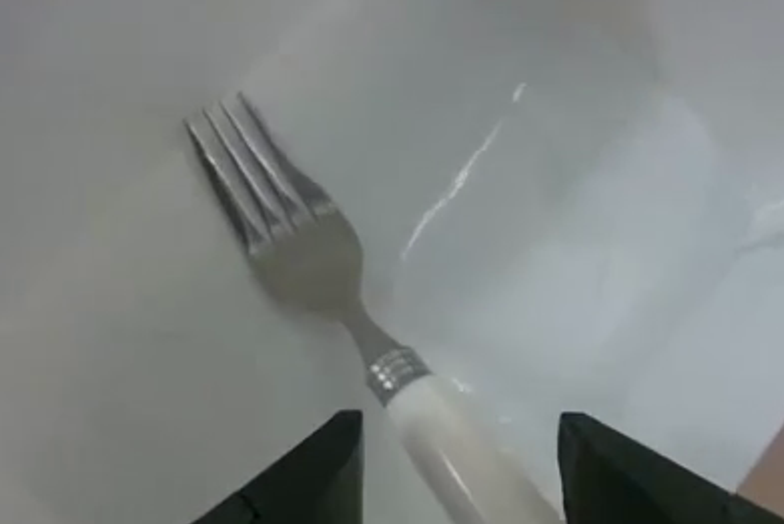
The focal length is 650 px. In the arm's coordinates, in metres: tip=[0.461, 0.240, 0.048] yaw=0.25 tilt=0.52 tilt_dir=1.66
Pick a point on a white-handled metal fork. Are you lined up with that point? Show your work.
White-handled metal fork: pixel (299, 237)
Spot straight below the gripper: (430, 438)
Offset right in the image: about -0.031 m
Offset up in the image: about 0.046 m
Image right, in the arm's axes = (cos(yaw), sin(yaw)) = (cos(0.25), sin(0.25)) = (0.969, 0.247)
Image up, in the arm's axes = (-sin(yaw), cos(yaw)) = (-0.247, 0.969)
Move = offset right * image right + offset up * image up = -0.031 * (0.969, 0.247) + 0.046 * (-0.247, 0.969) = (-0.041, 0.037) m
Goal = tip + move = (0.461, 0.240) + (-0.041, 0.037) = (0.420, 0.277) m
Distance to move = sqrt((-0.041)^2 + 0.037^2) = 0.055 m
Lined up (within 0.02 m)? 0.055 >= 0.02, so no
